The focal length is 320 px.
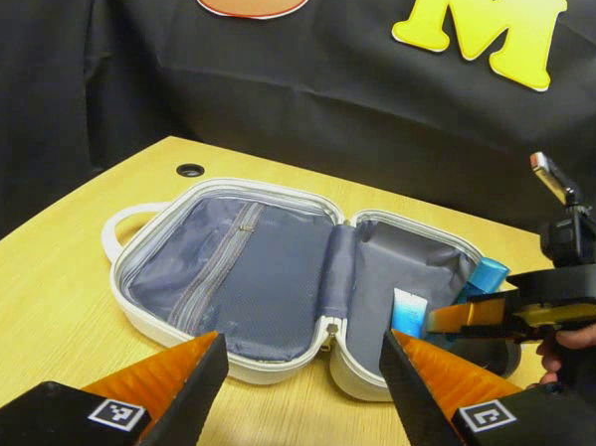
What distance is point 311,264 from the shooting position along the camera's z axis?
1.147 ft

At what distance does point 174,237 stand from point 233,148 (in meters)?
0.404

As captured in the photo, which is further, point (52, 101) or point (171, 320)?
point (52, 101)

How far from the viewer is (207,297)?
282 millimetres

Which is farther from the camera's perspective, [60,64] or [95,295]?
[60,64]

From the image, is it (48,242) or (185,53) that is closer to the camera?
(48,242)

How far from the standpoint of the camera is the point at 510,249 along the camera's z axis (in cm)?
57.2

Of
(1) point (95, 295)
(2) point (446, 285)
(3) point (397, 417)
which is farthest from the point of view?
(2) point (446, 285)

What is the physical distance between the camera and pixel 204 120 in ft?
2.150

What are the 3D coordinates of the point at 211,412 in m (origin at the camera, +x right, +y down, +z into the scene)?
(-0.076, 0.186, 0.222)

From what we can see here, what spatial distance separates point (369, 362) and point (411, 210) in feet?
1.405

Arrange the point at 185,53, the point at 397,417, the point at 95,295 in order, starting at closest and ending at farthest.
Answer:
1. the point at 397,417
2. the point at 95,295
3. the point at 185,53

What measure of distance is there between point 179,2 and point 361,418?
0.852m

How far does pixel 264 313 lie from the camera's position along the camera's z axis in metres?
0.279

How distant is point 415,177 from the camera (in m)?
0.647

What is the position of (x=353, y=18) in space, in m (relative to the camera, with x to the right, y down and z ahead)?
(0.102, -0.441, 0.481)

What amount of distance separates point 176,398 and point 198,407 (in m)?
0.020

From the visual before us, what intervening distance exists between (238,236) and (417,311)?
0.803ft

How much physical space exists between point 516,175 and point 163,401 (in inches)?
29.72

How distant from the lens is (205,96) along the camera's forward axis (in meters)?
0.620

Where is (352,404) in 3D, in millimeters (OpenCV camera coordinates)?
(49, 196, 253)

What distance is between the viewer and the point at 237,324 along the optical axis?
263 millimetres

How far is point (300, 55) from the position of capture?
54.2 centimetres
